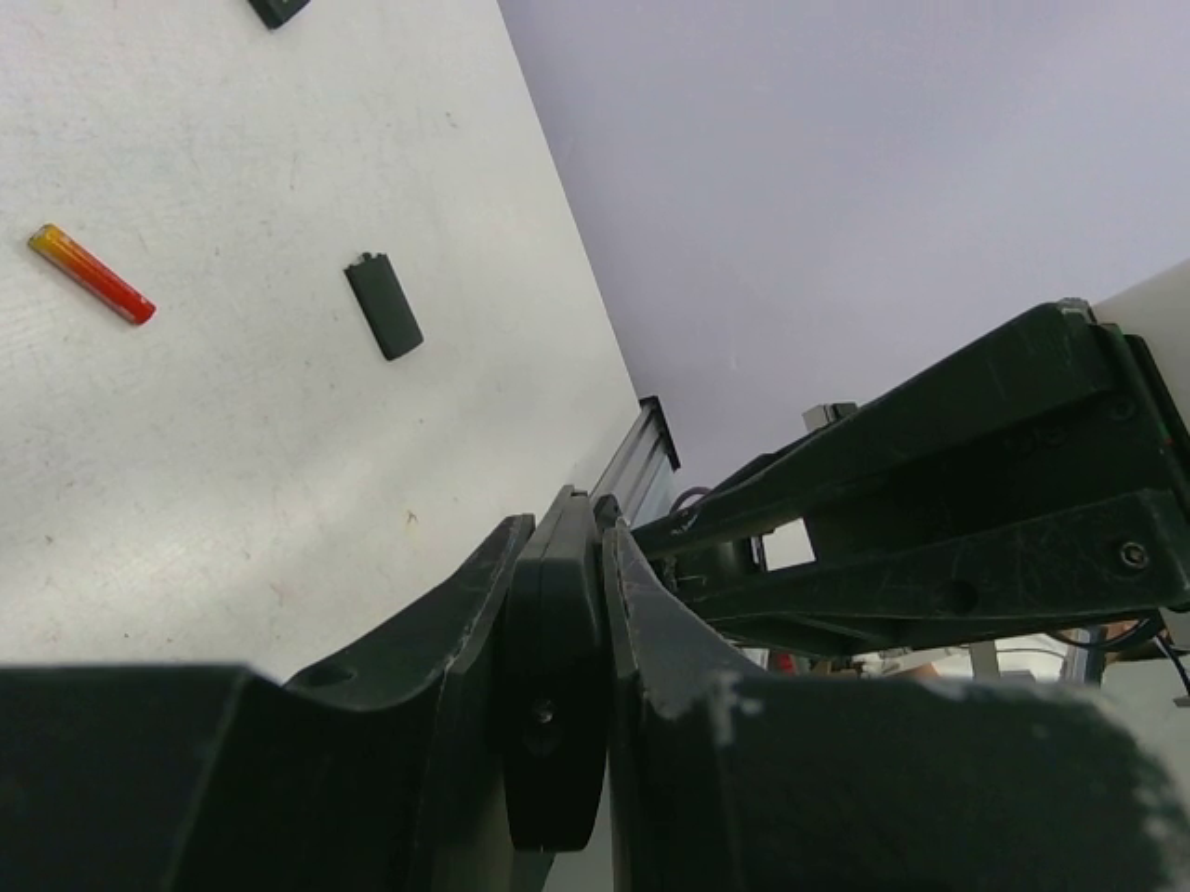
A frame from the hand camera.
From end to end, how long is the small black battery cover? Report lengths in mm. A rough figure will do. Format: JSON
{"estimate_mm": 59}
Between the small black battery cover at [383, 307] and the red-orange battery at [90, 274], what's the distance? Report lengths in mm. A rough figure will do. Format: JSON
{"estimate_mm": 167}
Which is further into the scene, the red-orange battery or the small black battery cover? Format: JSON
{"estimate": "small black battery cover"}
